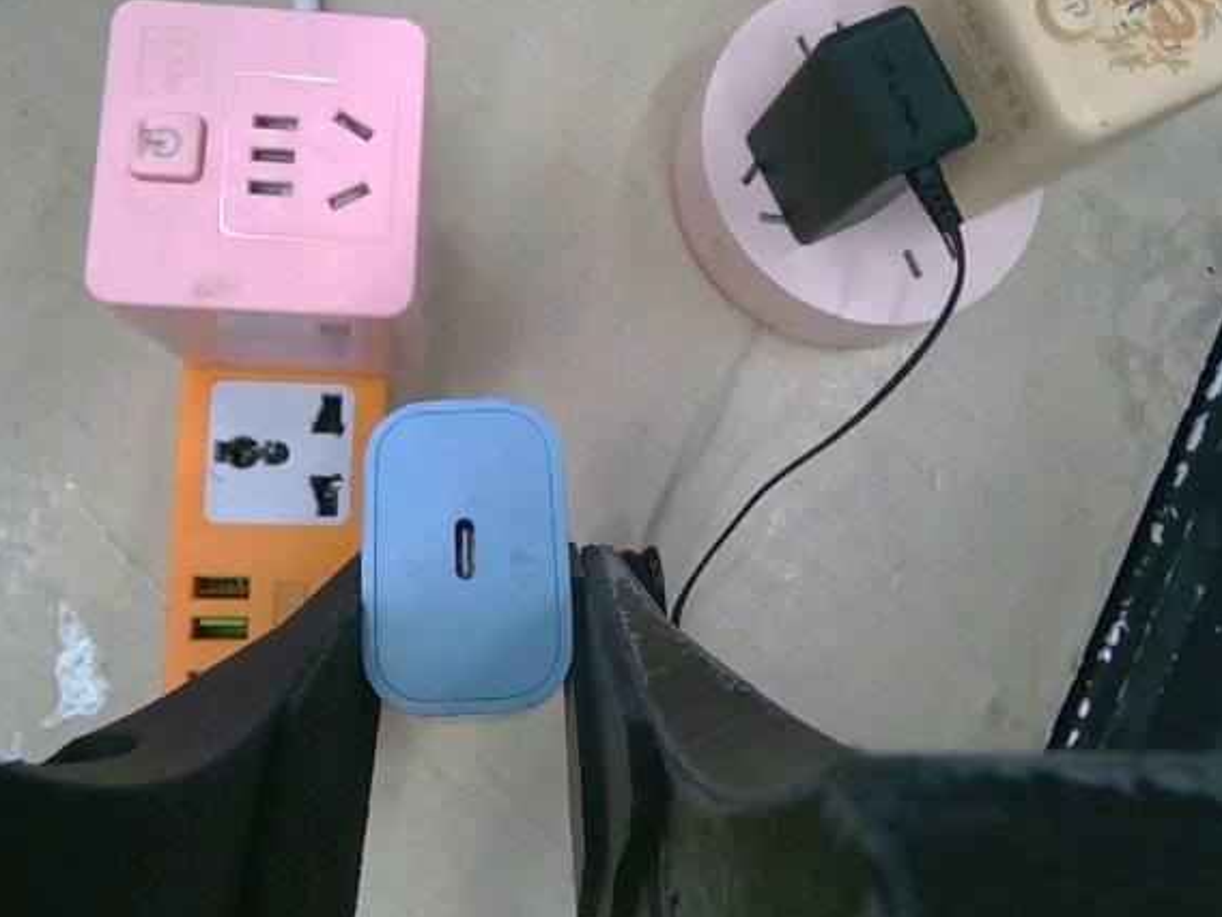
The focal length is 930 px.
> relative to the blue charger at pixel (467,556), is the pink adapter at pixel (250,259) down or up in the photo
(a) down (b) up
(b) up
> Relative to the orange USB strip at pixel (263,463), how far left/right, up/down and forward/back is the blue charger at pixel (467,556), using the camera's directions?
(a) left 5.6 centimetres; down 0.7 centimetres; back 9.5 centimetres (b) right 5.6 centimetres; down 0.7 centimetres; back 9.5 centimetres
(b) right 5.6 centimetres; down 0.7 centimetres; back 9.5 centimetres
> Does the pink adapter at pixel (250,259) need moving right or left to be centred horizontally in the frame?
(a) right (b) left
(a) right
